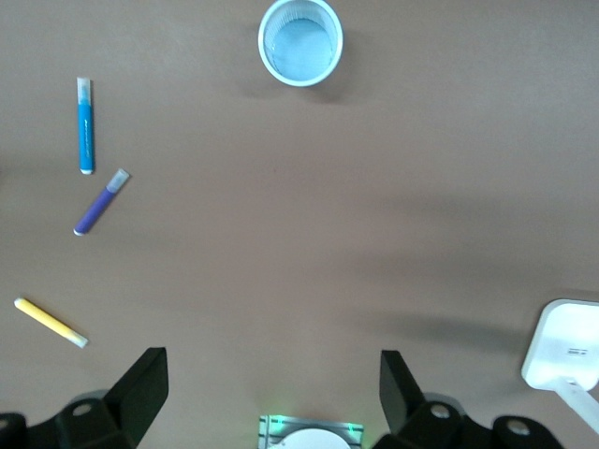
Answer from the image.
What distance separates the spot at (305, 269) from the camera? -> 0.578 meters
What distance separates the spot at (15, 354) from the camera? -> 0.656 meters
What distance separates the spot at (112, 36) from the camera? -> 0.479 meters
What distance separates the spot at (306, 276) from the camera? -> 0.582 meters
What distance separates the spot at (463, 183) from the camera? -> 0.524 meters
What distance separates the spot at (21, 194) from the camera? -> 0.556 meters
